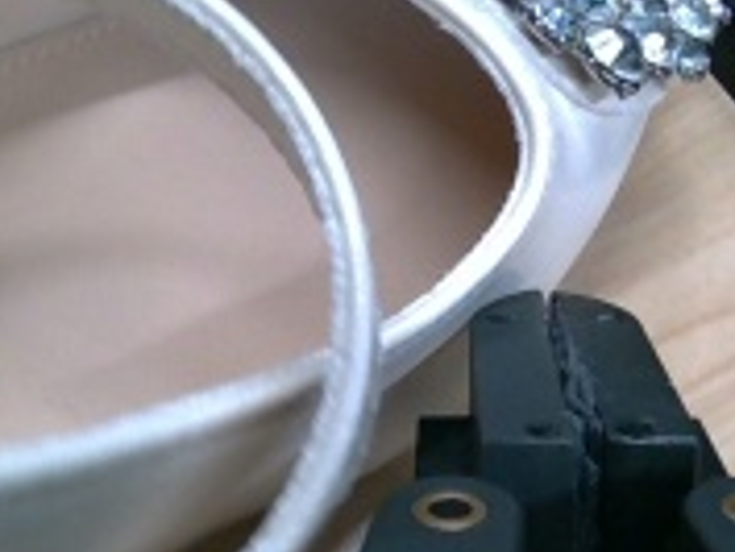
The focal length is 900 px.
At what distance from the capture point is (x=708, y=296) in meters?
0.14

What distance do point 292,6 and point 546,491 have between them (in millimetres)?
93

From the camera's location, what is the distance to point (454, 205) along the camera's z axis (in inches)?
5.15

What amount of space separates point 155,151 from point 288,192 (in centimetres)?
1.9

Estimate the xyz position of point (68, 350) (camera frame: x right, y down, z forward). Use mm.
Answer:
(-38, 10, 120)

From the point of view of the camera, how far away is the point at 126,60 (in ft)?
0.44

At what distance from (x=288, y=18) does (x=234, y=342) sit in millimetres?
53

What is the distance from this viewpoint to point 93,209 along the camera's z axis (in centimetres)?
13.1

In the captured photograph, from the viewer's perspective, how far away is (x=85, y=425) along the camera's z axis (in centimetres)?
11.5

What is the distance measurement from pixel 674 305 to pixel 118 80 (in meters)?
0.09

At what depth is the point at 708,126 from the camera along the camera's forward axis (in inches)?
6.16

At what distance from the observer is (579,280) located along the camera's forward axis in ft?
0.44

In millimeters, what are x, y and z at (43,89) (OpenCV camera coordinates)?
(-42, -24, 127)

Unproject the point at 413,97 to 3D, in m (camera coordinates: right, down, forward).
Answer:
(0.007, -0.027, 0.139)

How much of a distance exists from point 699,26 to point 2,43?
0.09m

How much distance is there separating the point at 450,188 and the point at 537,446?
2.55 inches

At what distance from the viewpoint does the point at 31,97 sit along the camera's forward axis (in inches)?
4.95

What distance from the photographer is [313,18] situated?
0.14 metres
